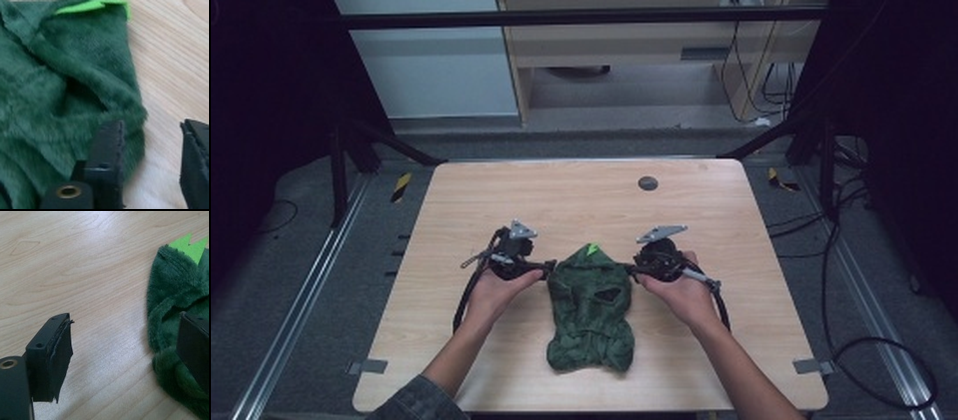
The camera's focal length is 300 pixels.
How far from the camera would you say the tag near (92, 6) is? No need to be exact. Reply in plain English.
Estimated at 174 mm.
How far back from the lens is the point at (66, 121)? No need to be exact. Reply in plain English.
132 mm, roughly.
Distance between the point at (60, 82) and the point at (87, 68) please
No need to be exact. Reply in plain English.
Roughly 15 mm.
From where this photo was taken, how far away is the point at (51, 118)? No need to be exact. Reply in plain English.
About 132 mm from the camera.
